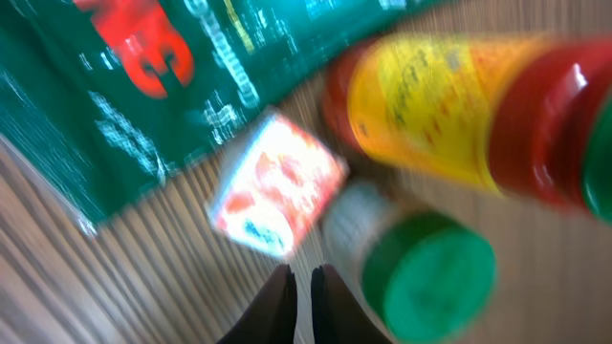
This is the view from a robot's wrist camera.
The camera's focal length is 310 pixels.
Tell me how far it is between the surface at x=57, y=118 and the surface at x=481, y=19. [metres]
Around 0.259 m

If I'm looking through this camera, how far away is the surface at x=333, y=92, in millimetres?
Around 175 mm

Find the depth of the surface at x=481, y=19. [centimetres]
Around 21.4 cm

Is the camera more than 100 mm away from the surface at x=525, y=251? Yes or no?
Yes

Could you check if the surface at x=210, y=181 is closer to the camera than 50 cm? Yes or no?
Yes

